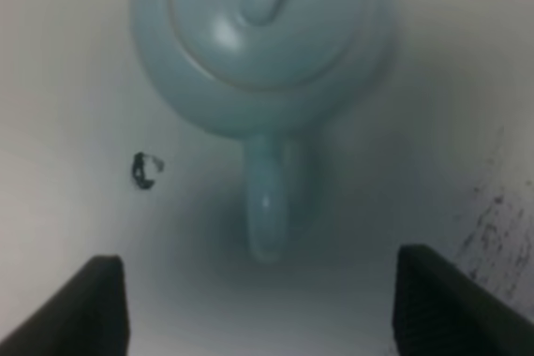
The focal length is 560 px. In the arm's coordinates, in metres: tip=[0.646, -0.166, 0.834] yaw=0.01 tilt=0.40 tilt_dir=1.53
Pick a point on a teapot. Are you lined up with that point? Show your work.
Teapot: at (262, 10)
Spot straight below the gripper: (240, 220)
Gap right in the picture ≈ 0.003 m
Gap up in the picture ≈ 0.060 m
Picture right, in the arm's axes = (cos(yaw), sin(yaw)) = (cos(0.01), sin(0.01)) = (1.000, 0.010)
Picture up, in the arm's axes = (-sin(yaw), cos(yaw)) = (-0.010, 1.000)
Move = gap right * picture right + gap up * picture up = 0.003 * (1.000, 0.010) + 0.060 * (-0.010, 1.000) = (0.002, 0.060) m
Goal = tip + move = (0.646, -0.166) + (0.002, 0.060) = (0.648, -0.106) m
Distance to move = sqrt(0.002^2 + 0.060^2) = 0.060 m
Lined up (within 0.02 m)? 0.060 >= 0.02, so no
